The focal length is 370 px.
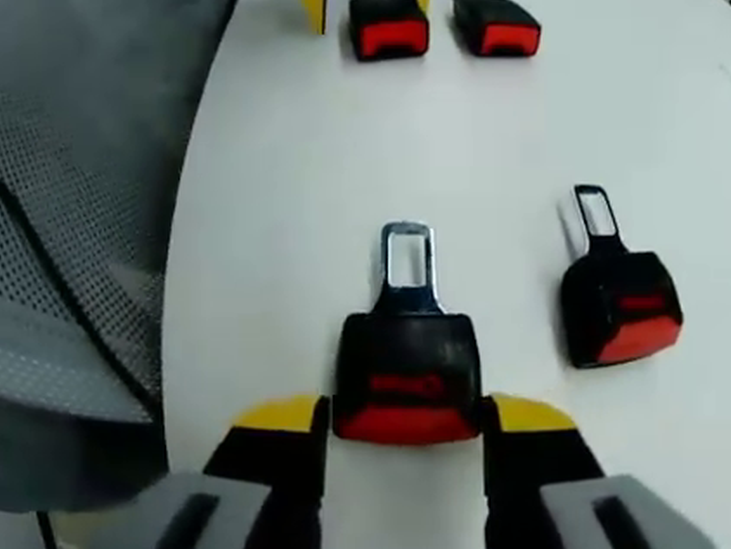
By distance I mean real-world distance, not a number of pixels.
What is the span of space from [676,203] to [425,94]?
0.174m

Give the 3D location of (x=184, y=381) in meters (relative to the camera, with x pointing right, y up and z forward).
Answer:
(-0.078, -0.048, 0.141)

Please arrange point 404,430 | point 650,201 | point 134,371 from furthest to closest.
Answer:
point 650,201 → point 134,371 → point 404,430

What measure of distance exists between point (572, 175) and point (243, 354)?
187 millimetres

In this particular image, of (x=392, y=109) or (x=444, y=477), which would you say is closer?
(x=444, y=477)

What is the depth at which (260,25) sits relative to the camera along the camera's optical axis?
0.811 ft

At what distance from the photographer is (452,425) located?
109mm

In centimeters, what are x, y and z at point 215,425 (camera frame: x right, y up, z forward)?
(-6.2, -6.3, 13.4)

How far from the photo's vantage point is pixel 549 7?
0.833 feet

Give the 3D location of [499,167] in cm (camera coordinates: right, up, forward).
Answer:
(7.0, 5.5, 17.6)

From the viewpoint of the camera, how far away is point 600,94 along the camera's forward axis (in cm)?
20.0

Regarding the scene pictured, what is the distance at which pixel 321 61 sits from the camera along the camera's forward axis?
8.58 inches

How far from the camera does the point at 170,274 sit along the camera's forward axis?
6.31 inches

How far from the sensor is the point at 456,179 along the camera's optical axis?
0.174 meters

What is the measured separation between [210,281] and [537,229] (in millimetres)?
156

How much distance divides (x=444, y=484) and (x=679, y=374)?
12.7 cm

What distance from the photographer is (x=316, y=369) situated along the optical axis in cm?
14.2

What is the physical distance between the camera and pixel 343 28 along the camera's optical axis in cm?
23.5

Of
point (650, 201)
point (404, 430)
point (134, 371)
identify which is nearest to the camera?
point (404, 430)

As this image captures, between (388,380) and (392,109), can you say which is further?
(392,109)

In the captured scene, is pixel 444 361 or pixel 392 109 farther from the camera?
pixel 392 109

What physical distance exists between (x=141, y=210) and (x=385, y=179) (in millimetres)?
136

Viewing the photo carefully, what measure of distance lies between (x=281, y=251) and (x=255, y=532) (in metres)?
0.126
